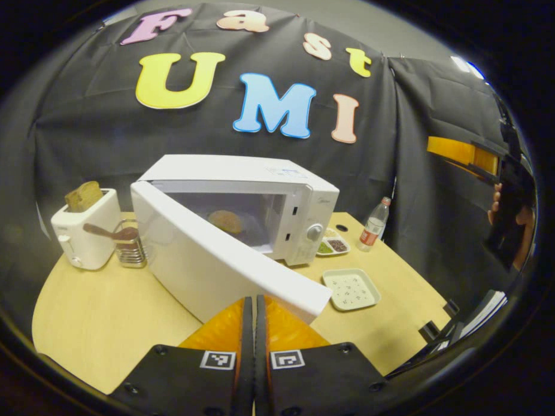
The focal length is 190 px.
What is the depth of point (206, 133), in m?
0.675
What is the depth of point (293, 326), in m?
0.095
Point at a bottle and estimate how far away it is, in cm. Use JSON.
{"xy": [372, 224], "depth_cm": 56.5}
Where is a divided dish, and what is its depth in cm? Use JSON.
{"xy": [330, 246], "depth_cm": 61.2}
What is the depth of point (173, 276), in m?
0.288
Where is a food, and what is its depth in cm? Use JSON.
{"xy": [226, 219], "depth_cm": 56.7}
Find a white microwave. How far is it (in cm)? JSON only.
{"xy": [254, 173], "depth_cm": 42.3}
